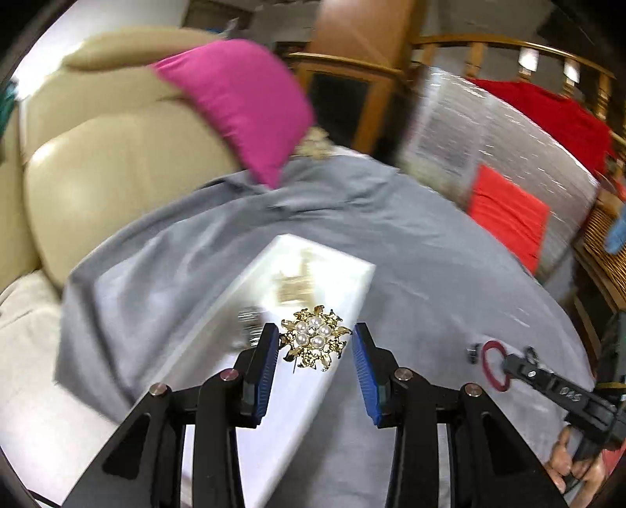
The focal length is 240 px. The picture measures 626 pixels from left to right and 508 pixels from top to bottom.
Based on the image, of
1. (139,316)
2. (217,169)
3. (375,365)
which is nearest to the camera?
(375,365)

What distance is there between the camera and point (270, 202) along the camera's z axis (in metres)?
0.457

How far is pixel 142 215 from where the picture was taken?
326 millimetres

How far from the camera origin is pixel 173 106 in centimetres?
35.7

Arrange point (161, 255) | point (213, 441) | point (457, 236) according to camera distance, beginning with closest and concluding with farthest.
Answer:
point (213, 441), point (161, 255), point (457, 236)

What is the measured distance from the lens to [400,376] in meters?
0.075

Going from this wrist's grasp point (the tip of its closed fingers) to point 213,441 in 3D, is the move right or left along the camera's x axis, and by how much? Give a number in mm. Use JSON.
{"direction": "left", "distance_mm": 26}

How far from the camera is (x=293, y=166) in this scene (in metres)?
0.524

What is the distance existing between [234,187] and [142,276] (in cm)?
26.3

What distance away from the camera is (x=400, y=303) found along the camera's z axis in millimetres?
351

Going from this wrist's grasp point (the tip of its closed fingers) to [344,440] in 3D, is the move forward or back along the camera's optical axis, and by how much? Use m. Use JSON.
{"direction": "forward", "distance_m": 0.061}

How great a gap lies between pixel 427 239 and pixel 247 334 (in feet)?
1.673

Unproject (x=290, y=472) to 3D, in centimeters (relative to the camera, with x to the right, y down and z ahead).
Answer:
(-2.0, 19.1, 16.3)

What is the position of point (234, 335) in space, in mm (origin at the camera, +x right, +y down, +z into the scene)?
(-88, 76, 256)

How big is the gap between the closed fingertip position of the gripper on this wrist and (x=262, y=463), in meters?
0.153

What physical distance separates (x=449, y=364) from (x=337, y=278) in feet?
0.683

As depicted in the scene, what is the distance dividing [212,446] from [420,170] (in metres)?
1.172

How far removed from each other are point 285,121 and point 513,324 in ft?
2.281

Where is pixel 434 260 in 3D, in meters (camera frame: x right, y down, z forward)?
(0.276, -0.018, 0.493)

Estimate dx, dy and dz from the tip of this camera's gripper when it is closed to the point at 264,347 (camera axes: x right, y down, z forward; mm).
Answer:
(-20, -1, -33)

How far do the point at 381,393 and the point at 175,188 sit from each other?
451 millimetres

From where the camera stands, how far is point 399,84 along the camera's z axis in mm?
693

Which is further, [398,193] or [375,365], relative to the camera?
[398,193]

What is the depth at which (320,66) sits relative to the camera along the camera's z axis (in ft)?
2.326

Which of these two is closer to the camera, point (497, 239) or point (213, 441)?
point (213, 441)

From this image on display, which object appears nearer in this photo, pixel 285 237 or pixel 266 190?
pixel 285 237

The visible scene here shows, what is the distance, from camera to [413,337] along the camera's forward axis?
303 millimetres
